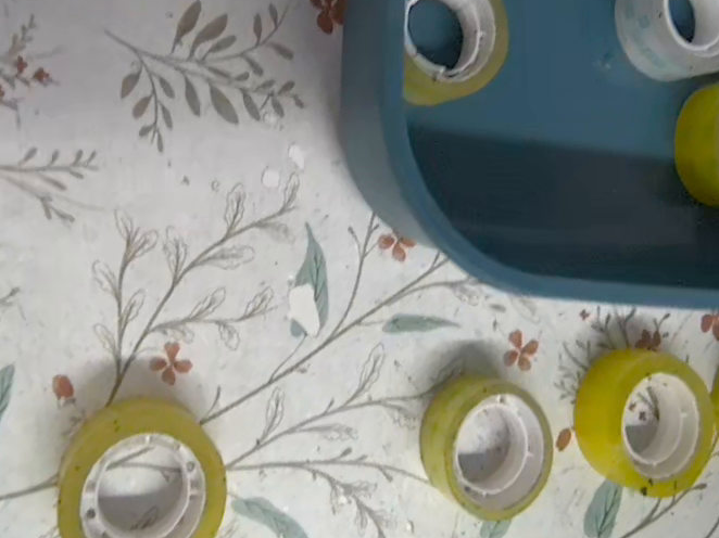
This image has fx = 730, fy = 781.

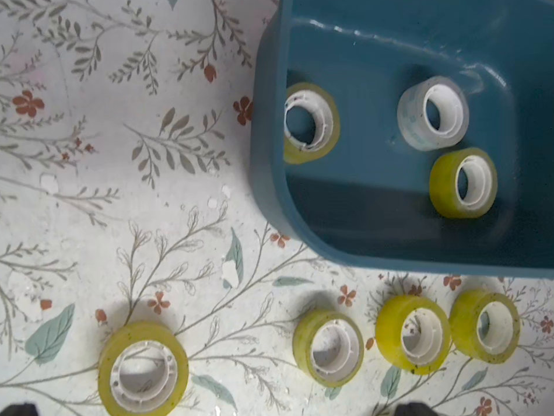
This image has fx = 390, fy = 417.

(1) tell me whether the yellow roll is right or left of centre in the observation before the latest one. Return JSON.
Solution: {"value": "right"}
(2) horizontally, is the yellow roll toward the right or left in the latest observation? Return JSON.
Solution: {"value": "right"}
